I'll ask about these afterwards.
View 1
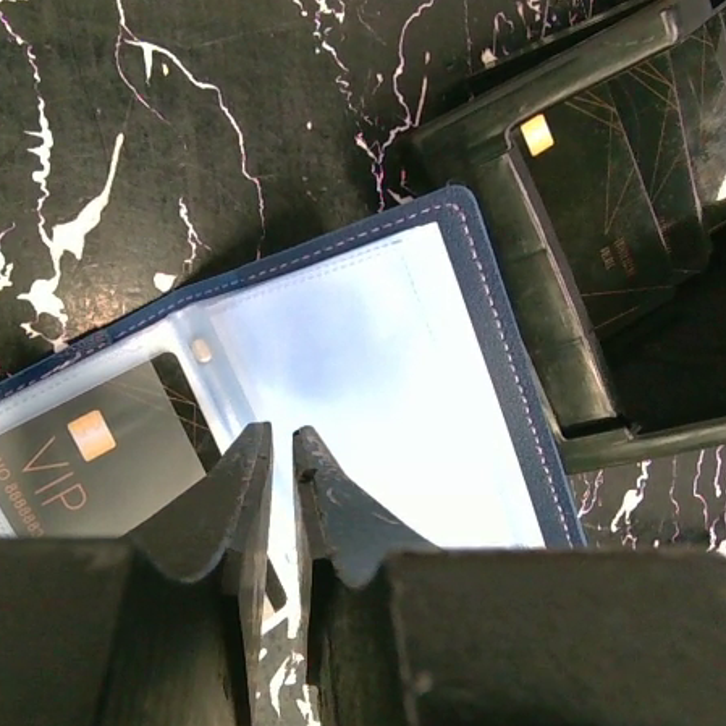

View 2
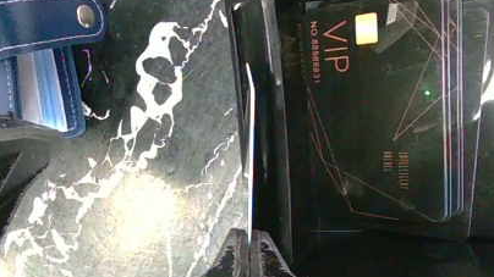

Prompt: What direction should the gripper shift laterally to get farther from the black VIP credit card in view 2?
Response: left

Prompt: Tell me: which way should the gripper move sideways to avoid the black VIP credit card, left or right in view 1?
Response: right

